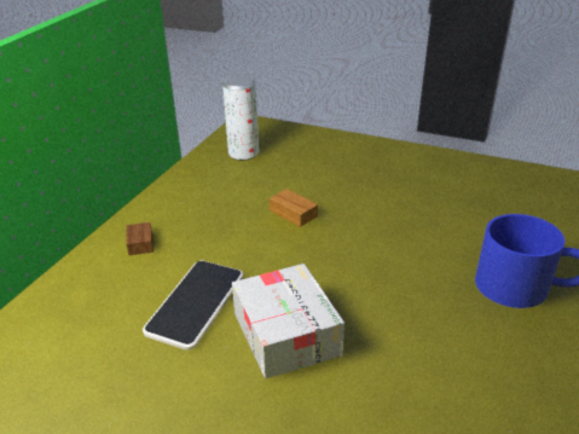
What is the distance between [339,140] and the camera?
1.060 m

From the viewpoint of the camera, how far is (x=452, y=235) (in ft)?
2.722

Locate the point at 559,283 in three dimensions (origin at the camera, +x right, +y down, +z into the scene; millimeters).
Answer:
(307, 77, 718)

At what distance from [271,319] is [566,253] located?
0.338 m

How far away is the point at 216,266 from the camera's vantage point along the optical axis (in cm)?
76.5

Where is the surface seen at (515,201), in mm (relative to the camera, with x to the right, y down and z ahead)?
(322, -22, 895)

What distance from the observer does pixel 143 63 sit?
111.5cm

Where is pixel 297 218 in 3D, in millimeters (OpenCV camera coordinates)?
(11, 2, 843)

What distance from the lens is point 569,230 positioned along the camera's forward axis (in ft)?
2.742

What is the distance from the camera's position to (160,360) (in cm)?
64.4

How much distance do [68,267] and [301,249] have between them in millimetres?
319

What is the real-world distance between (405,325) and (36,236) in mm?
623

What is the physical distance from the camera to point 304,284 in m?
0.671

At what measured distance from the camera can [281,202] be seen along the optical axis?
863mm

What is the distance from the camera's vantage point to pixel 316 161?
39.47 inches
